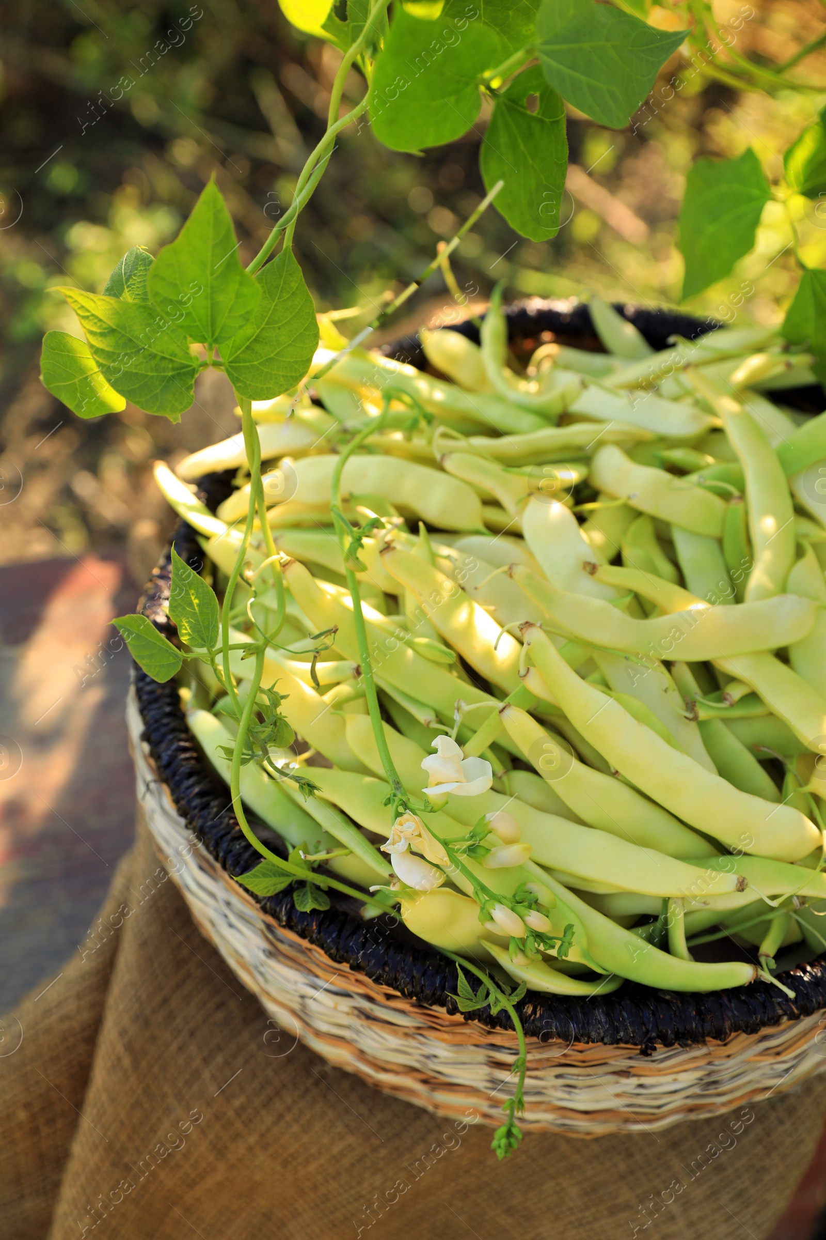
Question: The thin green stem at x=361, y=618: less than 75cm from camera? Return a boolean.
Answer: true

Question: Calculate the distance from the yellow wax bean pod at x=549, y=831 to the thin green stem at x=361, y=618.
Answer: 9.0cm

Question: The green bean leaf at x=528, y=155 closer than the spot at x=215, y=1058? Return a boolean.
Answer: true

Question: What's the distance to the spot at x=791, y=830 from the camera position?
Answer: 37.9cm

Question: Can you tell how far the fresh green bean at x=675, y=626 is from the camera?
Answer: 40.5cm

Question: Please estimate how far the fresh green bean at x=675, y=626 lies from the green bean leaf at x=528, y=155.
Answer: 15.4cm

